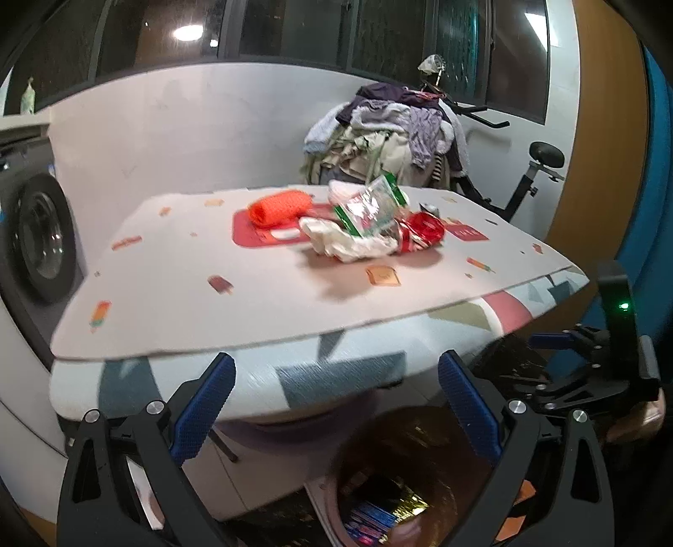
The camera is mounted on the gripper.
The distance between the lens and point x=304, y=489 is 45.2 cm.
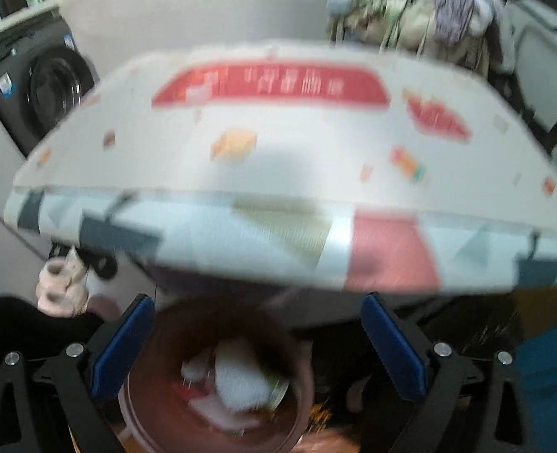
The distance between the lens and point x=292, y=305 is 65.6 cm.
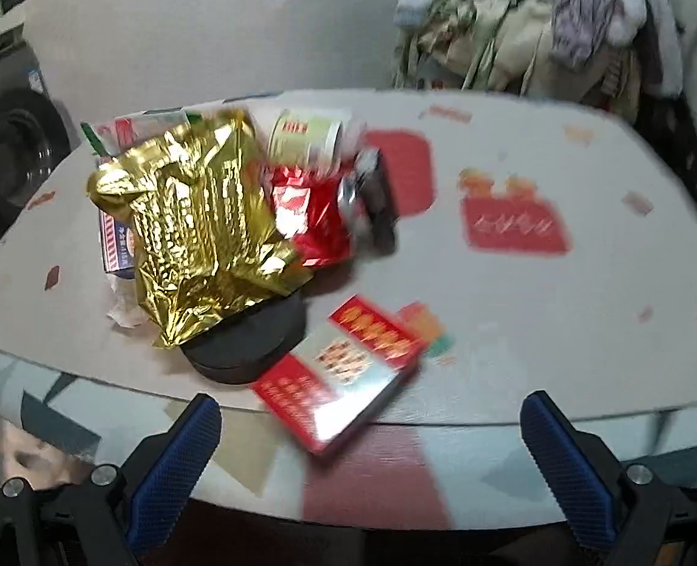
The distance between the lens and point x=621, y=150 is 39.9 cm.
